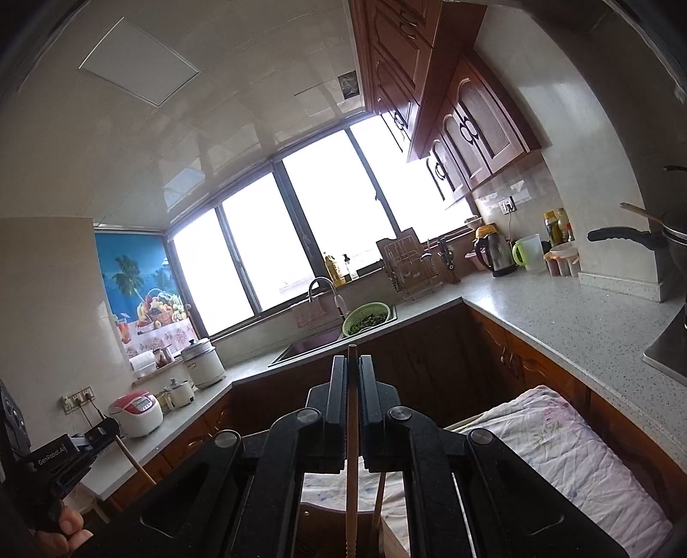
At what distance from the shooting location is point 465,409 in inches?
50.61

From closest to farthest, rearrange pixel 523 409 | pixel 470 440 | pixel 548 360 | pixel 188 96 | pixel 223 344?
pixel 470 440 < pixel 523 409 < pixel 548 360 < pixel 188 96 < pixel 223 344

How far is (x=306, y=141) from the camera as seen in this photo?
6.293 feet

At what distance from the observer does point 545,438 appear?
30.5 cm

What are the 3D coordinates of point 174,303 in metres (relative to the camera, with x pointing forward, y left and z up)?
(2.066, 1.614, -0.078)

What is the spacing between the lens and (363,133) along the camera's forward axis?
1899mm

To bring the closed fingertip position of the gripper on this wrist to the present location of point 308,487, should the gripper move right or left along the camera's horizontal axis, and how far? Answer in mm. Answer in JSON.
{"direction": "left", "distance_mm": 87}

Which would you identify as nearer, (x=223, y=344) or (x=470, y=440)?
(x=470, y=440)

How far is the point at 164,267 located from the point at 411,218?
7.417ft

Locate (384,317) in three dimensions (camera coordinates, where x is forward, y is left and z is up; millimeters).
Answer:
(1511, -206, -130)

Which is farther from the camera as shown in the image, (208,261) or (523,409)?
(208,261)

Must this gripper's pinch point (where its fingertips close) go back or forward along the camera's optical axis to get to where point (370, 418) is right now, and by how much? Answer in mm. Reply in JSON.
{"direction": "back", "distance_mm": 53}

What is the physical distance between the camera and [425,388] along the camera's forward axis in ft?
4.292

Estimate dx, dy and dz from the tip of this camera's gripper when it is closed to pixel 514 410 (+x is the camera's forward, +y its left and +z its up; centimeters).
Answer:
(28.4, -32.6, -19.4)

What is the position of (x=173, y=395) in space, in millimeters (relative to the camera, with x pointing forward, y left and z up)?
(1228, 1034, -591)

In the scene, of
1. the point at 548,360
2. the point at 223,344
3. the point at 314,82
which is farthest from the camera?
the point at 223,344

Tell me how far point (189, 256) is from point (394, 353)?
2.128m

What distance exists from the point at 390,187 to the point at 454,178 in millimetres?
708

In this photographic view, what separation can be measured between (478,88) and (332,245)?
5.163 feet

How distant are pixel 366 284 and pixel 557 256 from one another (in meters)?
1.270

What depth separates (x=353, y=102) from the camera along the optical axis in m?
1.623

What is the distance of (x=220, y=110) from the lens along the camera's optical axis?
112.4 centimetres

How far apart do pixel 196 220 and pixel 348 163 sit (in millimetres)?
1525

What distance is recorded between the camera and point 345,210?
6.580 feet

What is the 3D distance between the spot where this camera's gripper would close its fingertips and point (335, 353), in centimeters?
124.0

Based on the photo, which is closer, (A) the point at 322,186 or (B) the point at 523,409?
(B) the point at 523,409

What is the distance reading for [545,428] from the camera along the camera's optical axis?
323 millimetres
